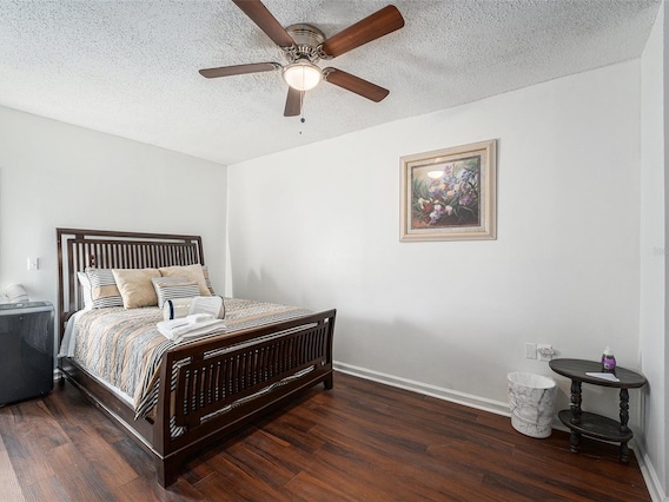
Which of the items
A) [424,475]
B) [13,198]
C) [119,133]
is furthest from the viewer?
[119,133]

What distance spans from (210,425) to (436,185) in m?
2.56

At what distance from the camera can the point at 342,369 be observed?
3575 millimetres

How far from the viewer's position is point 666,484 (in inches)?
66.0

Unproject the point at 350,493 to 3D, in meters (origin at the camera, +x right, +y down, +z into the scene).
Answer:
(0.08, 1.27, 1.75)

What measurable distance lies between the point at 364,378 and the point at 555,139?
262 cm

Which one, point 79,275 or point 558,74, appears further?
point 79,275

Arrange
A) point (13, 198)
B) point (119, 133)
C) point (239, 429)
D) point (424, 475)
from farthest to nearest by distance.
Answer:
point (119, 133)
point (13, 198)
point (239, 429)
point (424, 475)

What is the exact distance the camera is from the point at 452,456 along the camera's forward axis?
82.5 inches

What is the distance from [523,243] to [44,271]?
4293mm

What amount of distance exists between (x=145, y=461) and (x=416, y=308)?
2.34 metres

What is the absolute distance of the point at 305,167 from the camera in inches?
155

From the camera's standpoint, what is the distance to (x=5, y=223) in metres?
2.83

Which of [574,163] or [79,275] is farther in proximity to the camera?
[79,275]

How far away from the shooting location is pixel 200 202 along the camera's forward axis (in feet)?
14.6

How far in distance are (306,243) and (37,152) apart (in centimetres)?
278

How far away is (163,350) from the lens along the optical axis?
73.8 inches

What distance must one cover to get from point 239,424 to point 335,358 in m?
1.62

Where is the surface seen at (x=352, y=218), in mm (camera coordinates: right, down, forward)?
(184, -343, 3536)

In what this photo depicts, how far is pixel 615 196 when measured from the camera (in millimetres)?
2331

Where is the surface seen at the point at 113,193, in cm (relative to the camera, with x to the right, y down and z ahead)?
(-246, -63, 357)

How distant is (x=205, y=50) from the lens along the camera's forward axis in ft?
6.85
